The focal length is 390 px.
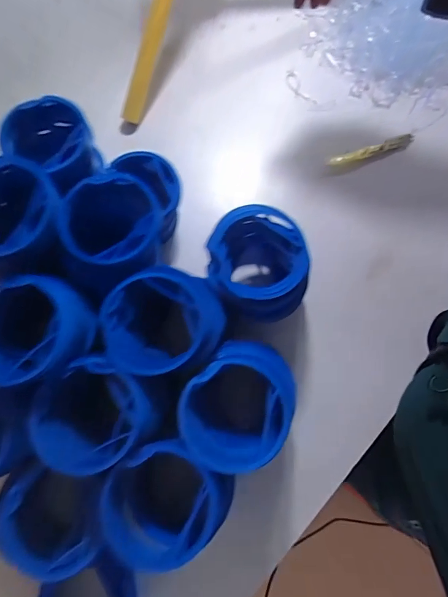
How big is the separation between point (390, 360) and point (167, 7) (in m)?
0.519

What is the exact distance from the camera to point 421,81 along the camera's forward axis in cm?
56.8

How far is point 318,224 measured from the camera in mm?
519

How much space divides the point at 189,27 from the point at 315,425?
629 mm

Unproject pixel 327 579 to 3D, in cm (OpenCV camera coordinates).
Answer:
(31.8, 86.6, 120.5)

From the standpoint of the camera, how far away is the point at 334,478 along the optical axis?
0.440 metres

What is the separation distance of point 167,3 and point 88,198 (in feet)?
0.928

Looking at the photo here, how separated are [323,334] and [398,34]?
421mm

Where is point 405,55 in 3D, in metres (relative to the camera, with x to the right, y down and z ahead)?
(0.250, -0.334, 0.537)

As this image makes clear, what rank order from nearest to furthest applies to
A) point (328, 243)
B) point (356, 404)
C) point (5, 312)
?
point (5, 312) → point (356, 404) → point (328, 243)

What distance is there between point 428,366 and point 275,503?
0.230 metres

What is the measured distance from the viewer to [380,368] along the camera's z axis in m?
0.466

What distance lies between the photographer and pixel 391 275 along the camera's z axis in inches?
19.27

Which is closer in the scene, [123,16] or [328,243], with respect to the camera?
[328,243]

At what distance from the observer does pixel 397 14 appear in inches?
21.32

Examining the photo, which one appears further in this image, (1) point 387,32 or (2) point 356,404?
(1) point 387,32

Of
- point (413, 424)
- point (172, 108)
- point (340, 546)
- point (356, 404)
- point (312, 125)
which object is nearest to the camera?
point (413, 424)

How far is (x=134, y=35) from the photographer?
71.4 cm

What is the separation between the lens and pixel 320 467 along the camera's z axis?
0.446 meters

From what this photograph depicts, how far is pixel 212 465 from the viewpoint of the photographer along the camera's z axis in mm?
332

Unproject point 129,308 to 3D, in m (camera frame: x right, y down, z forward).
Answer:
(-0.090, 0.010, 0.373)

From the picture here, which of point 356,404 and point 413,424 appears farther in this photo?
point 356,404

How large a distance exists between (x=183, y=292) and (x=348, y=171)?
31.5 cm
